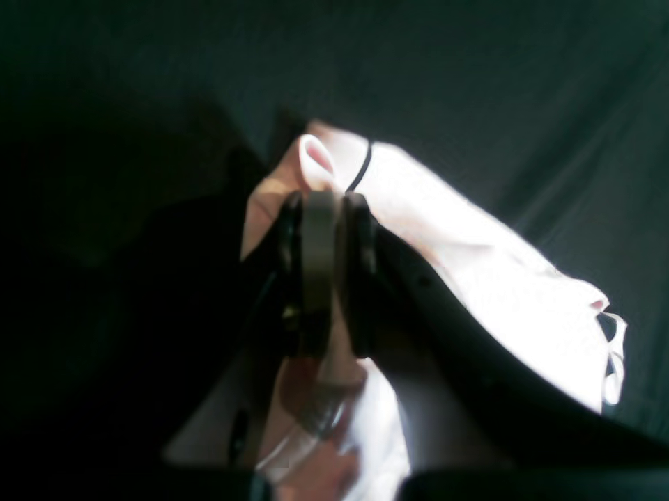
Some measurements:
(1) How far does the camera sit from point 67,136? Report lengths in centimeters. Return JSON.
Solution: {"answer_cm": 10.9}
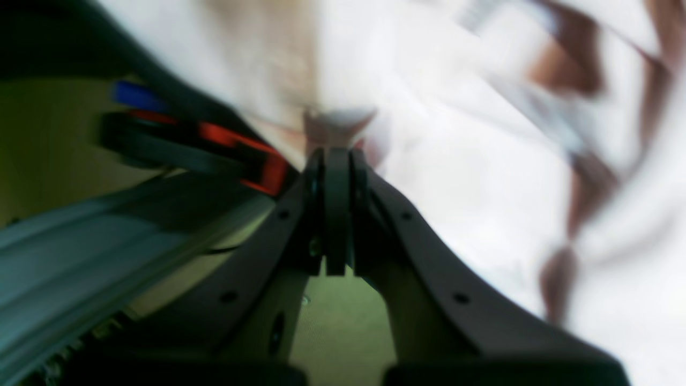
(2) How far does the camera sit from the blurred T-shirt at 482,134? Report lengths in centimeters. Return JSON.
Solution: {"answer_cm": 13.6}
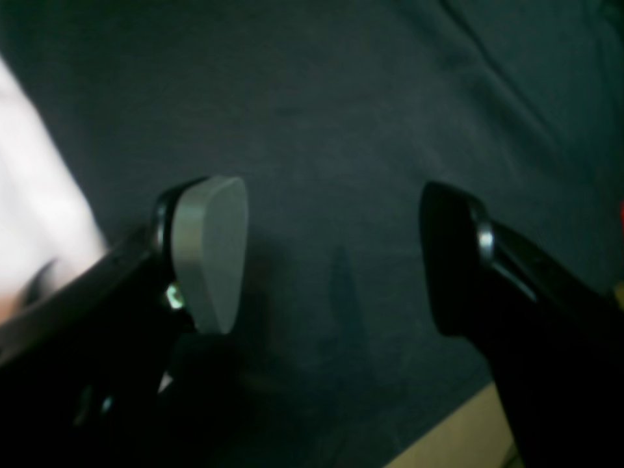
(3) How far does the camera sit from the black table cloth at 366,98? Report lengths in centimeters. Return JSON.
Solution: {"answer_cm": 20.8}
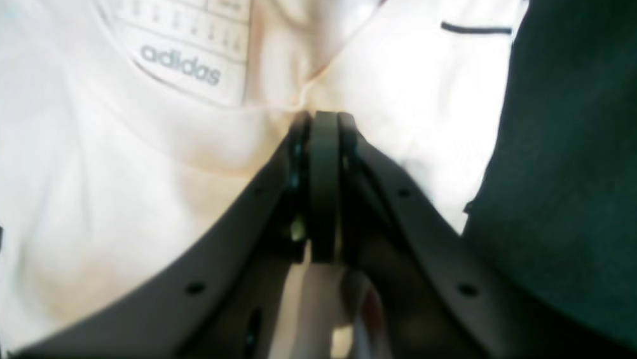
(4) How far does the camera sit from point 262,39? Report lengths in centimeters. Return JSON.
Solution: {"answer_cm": 12.6}
